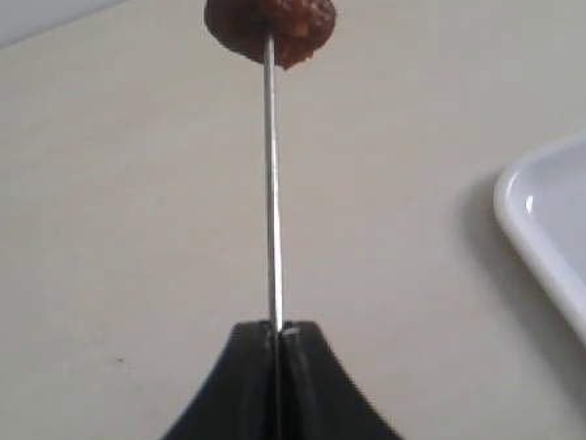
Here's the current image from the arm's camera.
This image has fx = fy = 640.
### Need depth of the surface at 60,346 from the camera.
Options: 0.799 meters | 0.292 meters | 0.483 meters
0.292 meters

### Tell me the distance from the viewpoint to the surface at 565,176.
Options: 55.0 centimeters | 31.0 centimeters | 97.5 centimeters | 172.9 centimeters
31.0 centimeters

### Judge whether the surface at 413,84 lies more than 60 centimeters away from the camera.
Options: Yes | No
No

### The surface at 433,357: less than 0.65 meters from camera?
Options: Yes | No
Yes

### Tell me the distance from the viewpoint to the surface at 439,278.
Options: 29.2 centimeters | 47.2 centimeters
29.2 centimeters

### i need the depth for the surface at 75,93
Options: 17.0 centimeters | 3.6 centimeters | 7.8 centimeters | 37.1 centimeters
37.1 centimeters

